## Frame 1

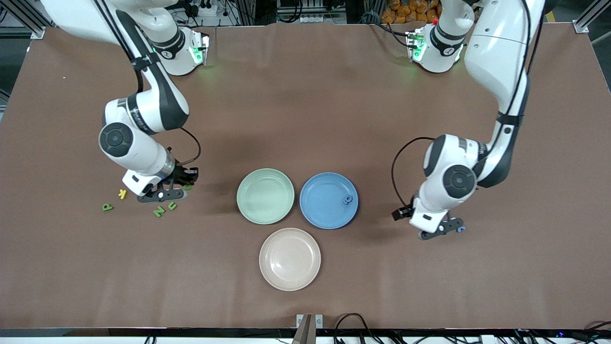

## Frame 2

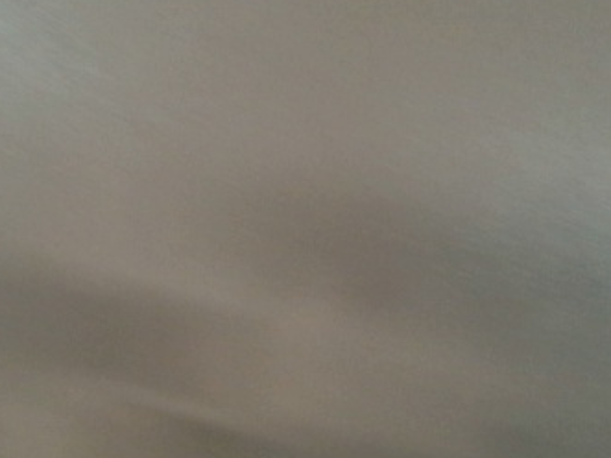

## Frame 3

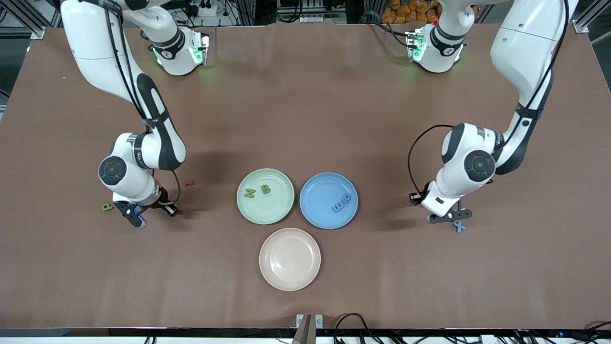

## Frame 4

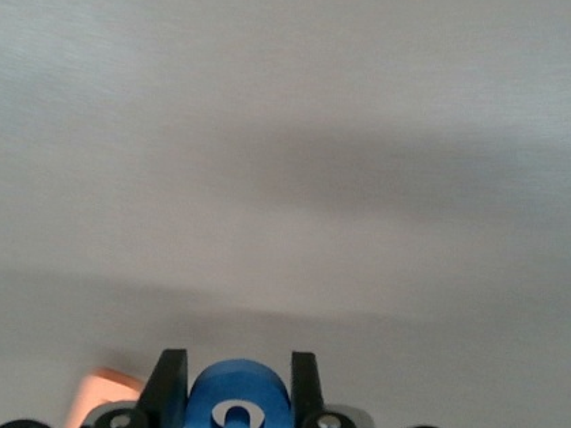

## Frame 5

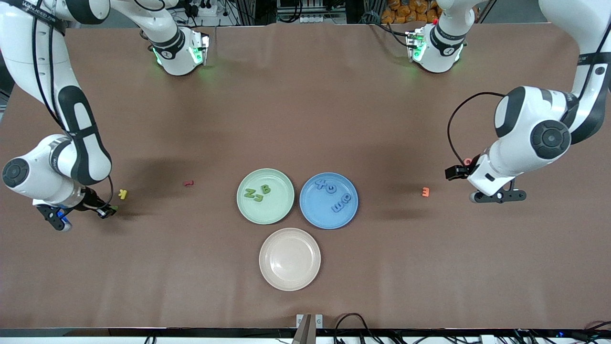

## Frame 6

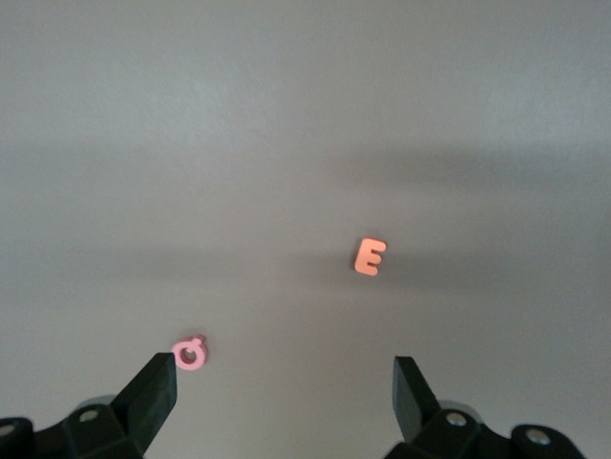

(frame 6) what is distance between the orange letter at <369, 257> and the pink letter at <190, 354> 20.3 cm
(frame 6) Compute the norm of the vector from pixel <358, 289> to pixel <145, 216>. 20.5 cm
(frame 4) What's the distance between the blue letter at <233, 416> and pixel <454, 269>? 10.7 cm
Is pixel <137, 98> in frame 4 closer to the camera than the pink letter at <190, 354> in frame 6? yep
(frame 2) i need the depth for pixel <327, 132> 21.3 cm
